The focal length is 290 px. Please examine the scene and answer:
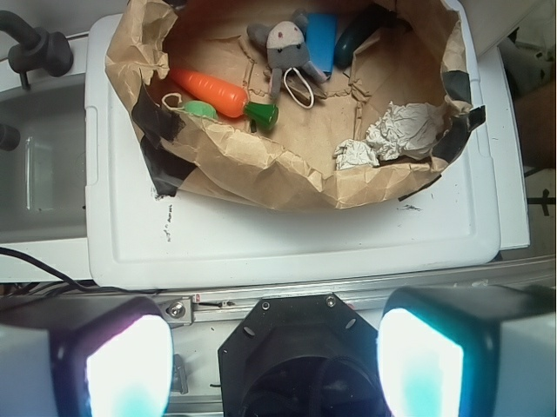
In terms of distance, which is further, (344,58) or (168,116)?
(344,58)

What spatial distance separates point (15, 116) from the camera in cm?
29.5

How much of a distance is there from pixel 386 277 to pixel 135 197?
0.265 m

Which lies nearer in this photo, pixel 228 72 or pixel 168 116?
pixel 168 116

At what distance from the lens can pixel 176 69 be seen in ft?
0.959

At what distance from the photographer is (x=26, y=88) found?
29.6cm

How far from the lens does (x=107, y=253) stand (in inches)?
11.07

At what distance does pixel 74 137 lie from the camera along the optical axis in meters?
0.294

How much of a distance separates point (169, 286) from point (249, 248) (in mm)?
88

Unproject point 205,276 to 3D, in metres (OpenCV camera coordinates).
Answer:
(-0.058, 0.063, 0.282)

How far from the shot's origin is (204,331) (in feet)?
0.917

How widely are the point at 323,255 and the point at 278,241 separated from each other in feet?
0.154

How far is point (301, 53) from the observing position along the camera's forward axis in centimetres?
26.7

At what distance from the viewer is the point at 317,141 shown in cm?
29.5

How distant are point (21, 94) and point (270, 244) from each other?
326mm

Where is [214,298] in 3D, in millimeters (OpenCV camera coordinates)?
(-49, 84, 280)

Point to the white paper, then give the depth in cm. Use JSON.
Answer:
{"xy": [354, 155], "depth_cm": 27.1}
